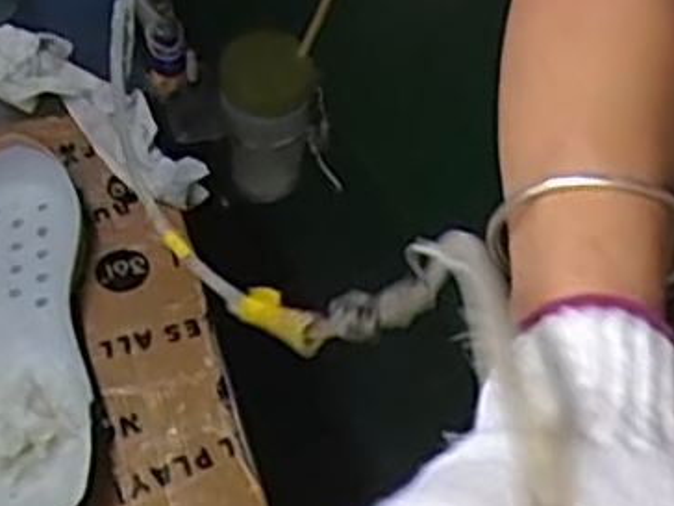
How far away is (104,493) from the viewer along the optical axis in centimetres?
60.1

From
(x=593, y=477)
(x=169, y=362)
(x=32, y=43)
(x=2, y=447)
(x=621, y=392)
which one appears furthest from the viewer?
(x=32, y=43)

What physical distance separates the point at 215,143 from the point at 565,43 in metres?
0.49

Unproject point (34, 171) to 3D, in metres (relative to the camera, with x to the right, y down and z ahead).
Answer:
(-0.184, -0.049, 0.665)

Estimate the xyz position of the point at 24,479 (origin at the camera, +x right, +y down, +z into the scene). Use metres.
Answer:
(-0.161, 0.116, 0.568)

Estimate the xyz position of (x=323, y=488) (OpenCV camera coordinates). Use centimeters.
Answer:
(-1.0, 16.3, 77.4)

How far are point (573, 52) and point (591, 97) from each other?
0.054 ft

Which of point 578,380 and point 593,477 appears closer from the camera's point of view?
point 593,477

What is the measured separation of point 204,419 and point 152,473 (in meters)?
0.04

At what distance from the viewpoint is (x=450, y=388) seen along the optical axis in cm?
79.9

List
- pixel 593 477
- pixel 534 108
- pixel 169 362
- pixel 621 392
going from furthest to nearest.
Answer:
pixel 169 362 → pixel 534 108 → pixel 621 392 → pixel 593 477

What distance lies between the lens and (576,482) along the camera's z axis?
8.94 inches

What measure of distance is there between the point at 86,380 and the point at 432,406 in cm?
29.3

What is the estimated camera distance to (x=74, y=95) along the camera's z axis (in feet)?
2.36

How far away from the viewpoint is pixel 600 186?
31.8 cm

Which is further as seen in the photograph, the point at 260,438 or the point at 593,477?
the point at 260,438

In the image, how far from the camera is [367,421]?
78.5cm

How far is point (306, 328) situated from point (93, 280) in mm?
230

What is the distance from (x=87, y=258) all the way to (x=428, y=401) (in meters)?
0.27

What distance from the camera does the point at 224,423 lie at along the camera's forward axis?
62.9cm

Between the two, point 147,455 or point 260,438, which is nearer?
point 147,455

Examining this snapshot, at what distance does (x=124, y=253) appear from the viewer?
68.3cm

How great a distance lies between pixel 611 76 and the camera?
13.74 inches
